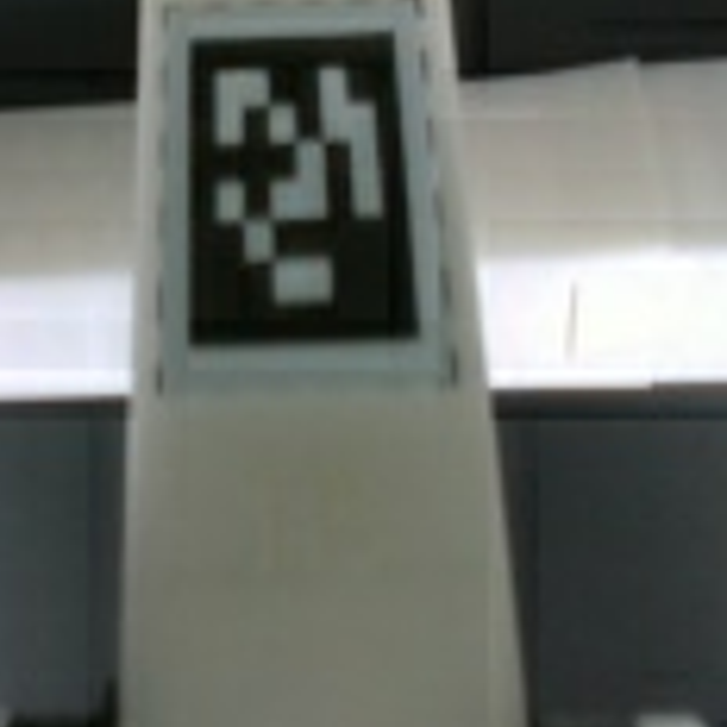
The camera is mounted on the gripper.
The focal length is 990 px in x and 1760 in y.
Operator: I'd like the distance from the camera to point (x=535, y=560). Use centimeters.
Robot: Approximately 27.3 cm.
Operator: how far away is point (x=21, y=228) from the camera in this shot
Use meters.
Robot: The camera is 0.192 m from point (x=21, y=228).
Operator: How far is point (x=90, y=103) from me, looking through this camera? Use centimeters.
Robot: Estimated at 20.8 cm.
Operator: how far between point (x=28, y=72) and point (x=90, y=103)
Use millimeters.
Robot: My estimate is 14 mm.
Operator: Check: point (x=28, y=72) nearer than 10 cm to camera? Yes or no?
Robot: No
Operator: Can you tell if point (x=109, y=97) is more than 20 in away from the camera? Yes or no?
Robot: No
